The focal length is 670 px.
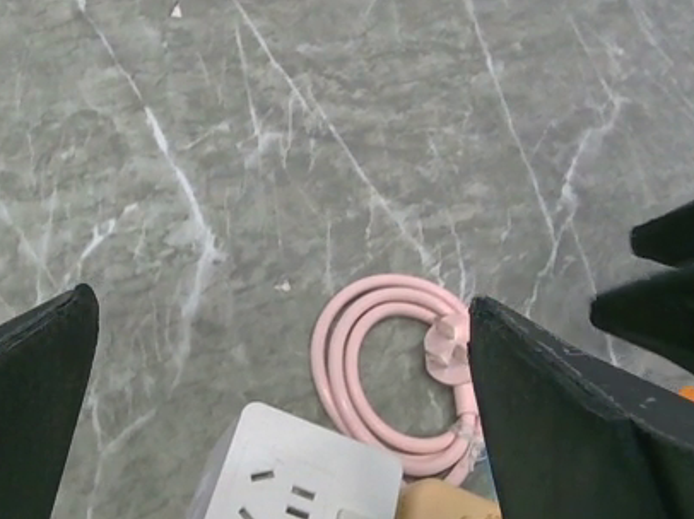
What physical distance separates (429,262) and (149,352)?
0.563 ft

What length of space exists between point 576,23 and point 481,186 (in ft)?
0.82

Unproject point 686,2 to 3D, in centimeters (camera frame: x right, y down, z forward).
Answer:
(35.4, -26.9, 70.4)

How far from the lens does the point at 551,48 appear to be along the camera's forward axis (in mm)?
560

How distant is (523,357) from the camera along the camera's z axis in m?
0.11

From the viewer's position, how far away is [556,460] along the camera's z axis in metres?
0.10

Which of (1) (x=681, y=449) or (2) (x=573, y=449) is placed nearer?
(1) (x=681, y=449)

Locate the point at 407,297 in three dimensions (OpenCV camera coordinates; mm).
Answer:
(32, 20, 365)

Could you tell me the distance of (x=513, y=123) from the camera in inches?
19.36

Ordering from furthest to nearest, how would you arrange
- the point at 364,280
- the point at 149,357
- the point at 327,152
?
1. the point at 327,152
2. the point at 364,280
3. the point at 149,357

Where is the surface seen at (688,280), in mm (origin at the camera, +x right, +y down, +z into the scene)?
(116, 7, 234)

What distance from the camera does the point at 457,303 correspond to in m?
0.37

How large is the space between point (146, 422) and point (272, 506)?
0.344 feet

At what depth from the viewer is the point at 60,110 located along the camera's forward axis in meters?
0.35

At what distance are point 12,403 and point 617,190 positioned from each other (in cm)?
47.5

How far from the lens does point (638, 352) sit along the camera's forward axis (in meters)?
0.43

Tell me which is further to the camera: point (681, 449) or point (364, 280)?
point (364, 280)

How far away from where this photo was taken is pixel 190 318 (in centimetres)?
32.2

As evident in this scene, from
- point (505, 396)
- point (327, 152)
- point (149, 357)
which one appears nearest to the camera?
point (505, 396)

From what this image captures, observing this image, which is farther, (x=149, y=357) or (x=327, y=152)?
(x=327, y=152)

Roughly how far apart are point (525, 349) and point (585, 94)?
0.48m

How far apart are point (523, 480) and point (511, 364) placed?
1.9cm

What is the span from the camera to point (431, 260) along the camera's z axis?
399 millimetres
